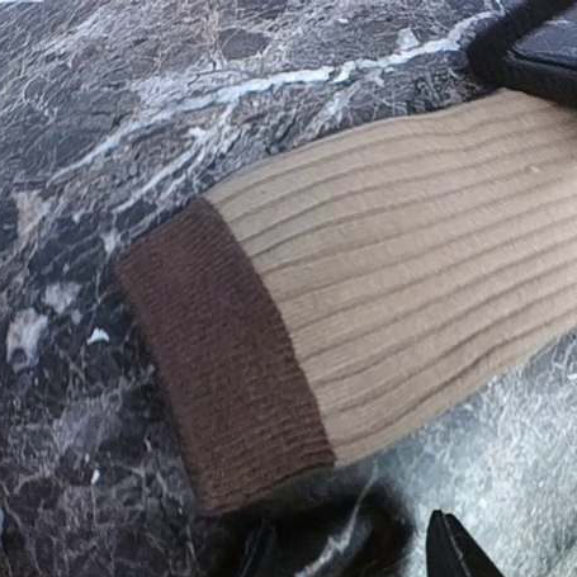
An arm moving in from the image's right side grabs the first object it reaches horizontally. Which is it, the dark brown cuff or the tan sock at (367, 273)?
A) the tan sock
B) the dark brown cuff
A

To swap the dark brown cuff and the tan sock at (367, 273), which way should someone at the camera slide the tan sock at (367, 273), right or left?
A) right
B) left
B

